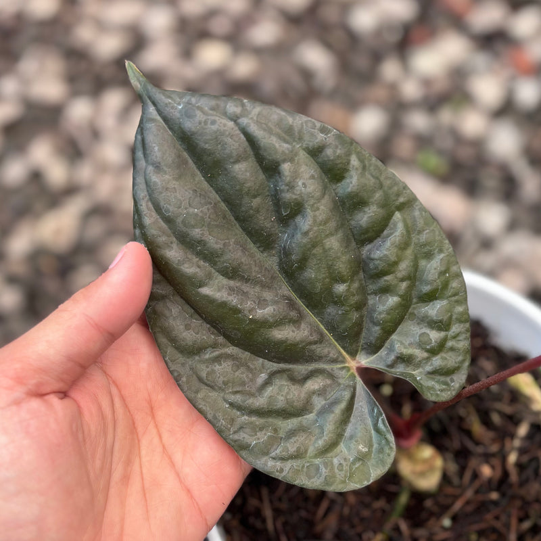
1. From this vantage point, how far off is the white pebble at (439, 55)?
51.8 cm
2. Estimate depth: the anthurium leaf at (289, 283).
29.5 cm
3. Could you estimate how far the spot at (476, 29) is from the camera?
52.2 cm
4. Tell me the distance from the viewpoint to the spot at (373, 134).
50.2 cm
5. When you look at this picture and think about how far things are from the camera, which would you say is nearer, the spot at (526, 55) or the spot at (176, 104)?
the spot at (176, 104)
